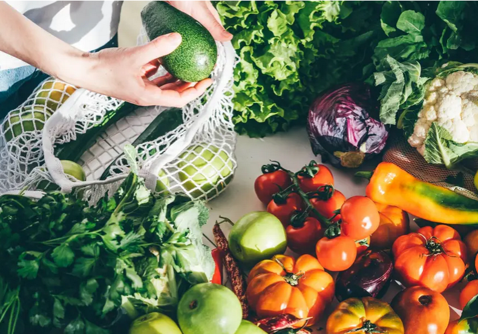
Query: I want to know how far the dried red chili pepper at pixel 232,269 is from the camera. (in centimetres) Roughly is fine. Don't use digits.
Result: eighty-four centimetres
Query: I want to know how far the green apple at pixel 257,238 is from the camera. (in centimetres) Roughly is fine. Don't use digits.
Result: eighty-four centimetres
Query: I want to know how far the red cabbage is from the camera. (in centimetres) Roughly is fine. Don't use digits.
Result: ninety-six centimetres
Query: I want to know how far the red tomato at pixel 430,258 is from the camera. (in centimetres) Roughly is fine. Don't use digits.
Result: eighty-two centimetres
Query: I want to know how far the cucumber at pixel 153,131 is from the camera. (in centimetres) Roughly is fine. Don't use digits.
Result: ninety-seven centimetres
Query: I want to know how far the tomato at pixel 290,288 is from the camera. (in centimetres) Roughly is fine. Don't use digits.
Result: seventy-nine centimetres
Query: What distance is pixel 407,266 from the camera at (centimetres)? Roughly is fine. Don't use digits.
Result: eighty-two centimetres
